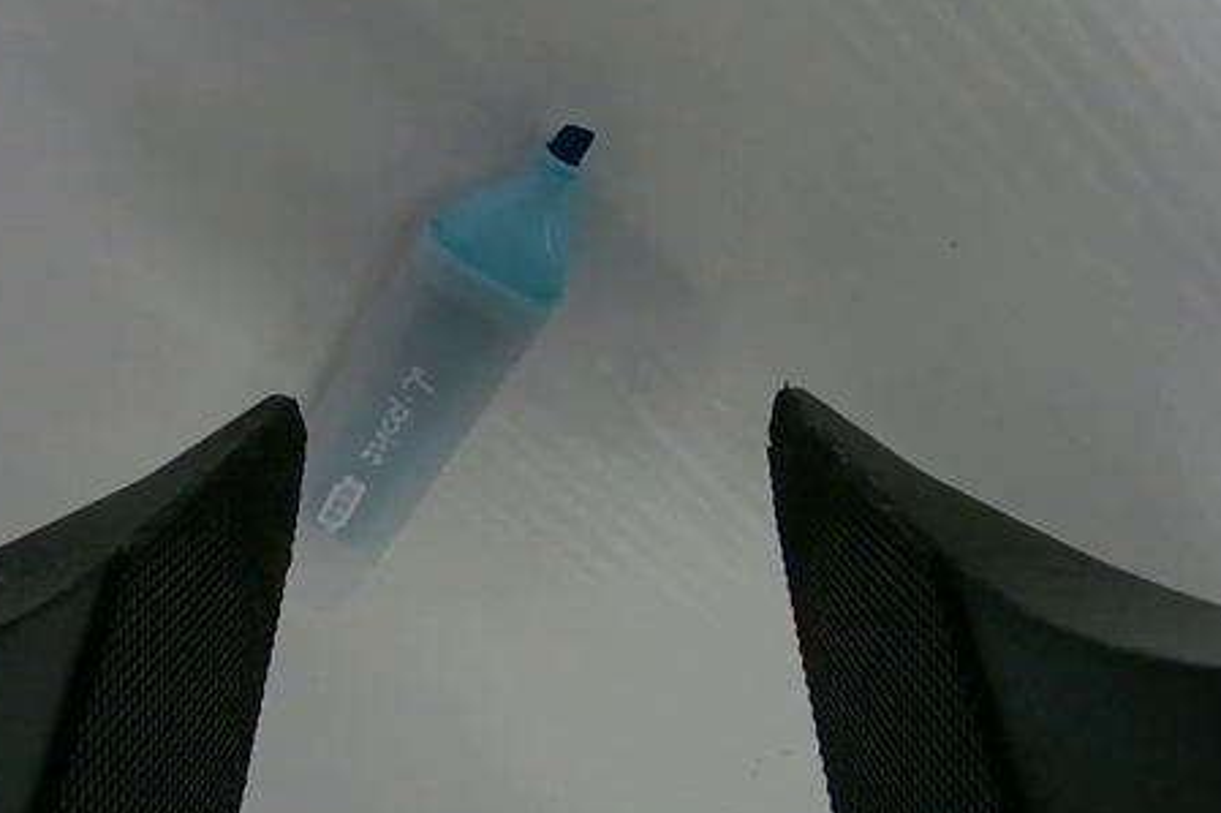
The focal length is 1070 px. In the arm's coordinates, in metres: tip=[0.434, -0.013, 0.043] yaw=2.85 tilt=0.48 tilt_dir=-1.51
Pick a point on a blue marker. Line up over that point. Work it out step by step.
Blue marker: at (425, 362)
Where the gripper would land: (559, 330)
Gap right in the picture ≈ -0.019 m
Gap up in the picture ≈ -0.003 m
Picture right, in the arm's axes = (cos(yaw), sin(yaw)) = (cos(2.85), sin(2.85)) = (-0.958, 0.287)
Picture up, in the arm's axes = (-sin(yaw), cos(yaw)) = (-0.287, -0.958)
Move = gap right * picture right + gap up * picture up = -0.019 * (-0.958, 0.287) + (-0.003) * (-0.287, -0.958) = (0.019, -0.003) m
New position = tip + move = (0.434, -0.013) + (0.019, -0.003) = (0.453, -0.016) m
Length of the move = sqrt(0.019^2 + (-0.003)^2) = 0.019 m
Lined up before the move (within 0.02 m)? 0.019 < 0.02, so yes
